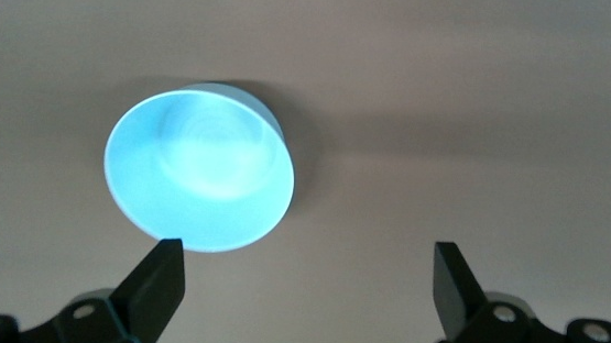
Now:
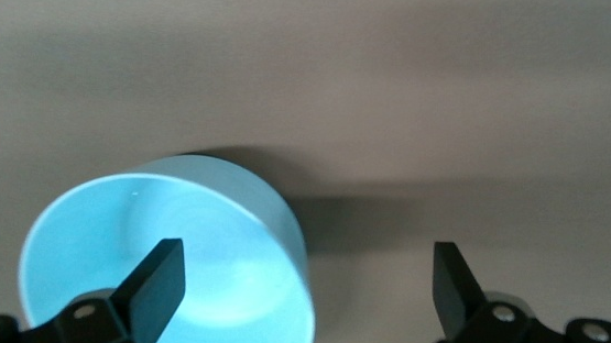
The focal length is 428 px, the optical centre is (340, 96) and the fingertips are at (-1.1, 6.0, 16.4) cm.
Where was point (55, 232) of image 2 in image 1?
[122, 131]
